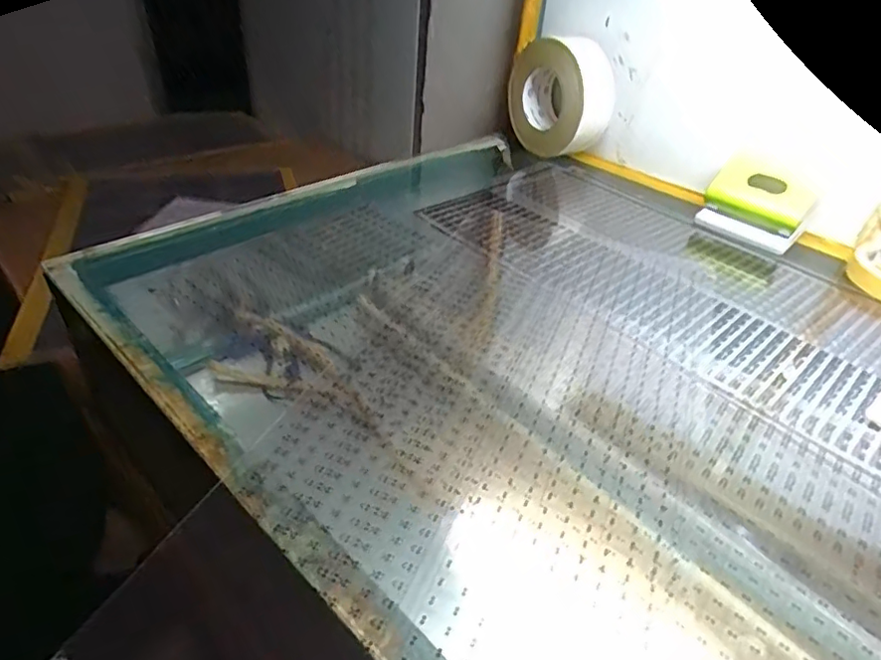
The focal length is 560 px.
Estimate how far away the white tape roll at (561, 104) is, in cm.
72.7
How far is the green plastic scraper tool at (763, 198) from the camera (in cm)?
59.5
